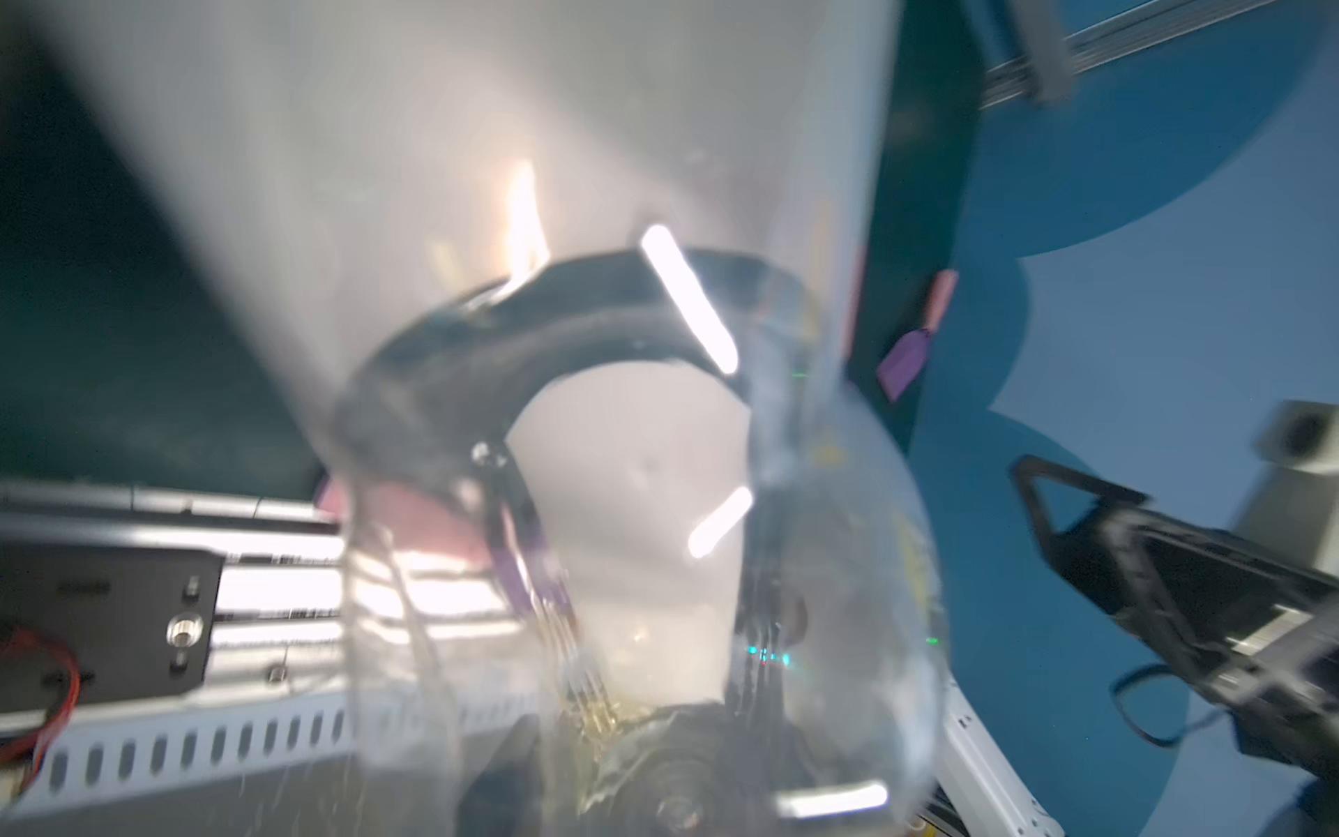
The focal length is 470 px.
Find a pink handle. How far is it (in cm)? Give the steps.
Pixel: (946, 280)
Opposite edges: (929, 333), (948, 269)
Apparent size = √((948 - 929)² + (333 - 269)²) = 67 px
Actual size ≈ 9.4 cm
Distance from the camera = focal length × actual size / apparent size = 470 × 9.4 / 67 = 65.9 cm
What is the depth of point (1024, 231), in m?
0.677
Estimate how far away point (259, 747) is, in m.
0.261
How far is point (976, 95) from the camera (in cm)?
68.9
